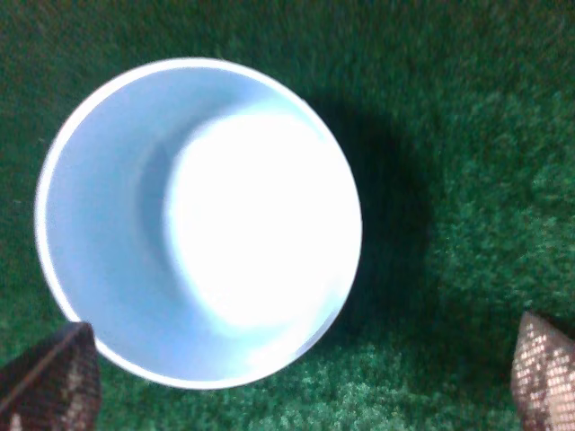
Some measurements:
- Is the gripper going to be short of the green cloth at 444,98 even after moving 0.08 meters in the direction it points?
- Yes.
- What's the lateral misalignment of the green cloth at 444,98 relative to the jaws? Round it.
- 6 centimeters to the right.
